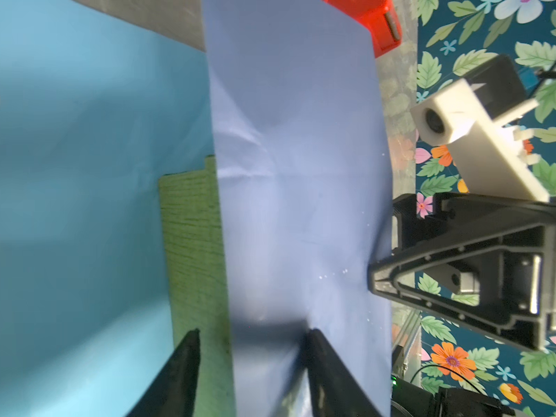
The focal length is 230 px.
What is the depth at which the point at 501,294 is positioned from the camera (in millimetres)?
137

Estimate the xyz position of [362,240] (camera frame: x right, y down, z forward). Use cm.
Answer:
(4.5, 1.6, 13.3)

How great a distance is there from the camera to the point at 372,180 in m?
0.140

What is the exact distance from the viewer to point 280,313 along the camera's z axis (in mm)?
82

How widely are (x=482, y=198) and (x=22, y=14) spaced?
261 mm

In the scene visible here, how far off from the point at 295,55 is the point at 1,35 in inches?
4.04

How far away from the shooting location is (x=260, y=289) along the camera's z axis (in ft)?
0.247

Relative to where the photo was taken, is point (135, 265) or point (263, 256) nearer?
point (263, 256)

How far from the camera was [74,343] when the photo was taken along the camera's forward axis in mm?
90

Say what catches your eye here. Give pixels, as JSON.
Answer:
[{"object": "gift box", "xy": [190, 253]}]

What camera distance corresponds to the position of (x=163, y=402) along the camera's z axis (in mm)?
57

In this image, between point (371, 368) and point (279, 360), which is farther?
point (371, 368)

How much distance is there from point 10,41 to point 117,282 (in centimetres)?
9.5

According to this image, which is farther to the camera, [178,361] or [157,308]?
[157,308]

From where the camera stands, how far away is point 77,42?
3.46 inches

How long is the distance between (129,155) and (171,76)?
0.047 metres

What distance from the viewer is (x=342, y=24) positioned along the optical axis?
0.358 feet

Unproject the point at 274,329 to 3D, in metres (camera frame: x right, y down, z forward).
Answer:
(-0.002, 0.039, 0.080)
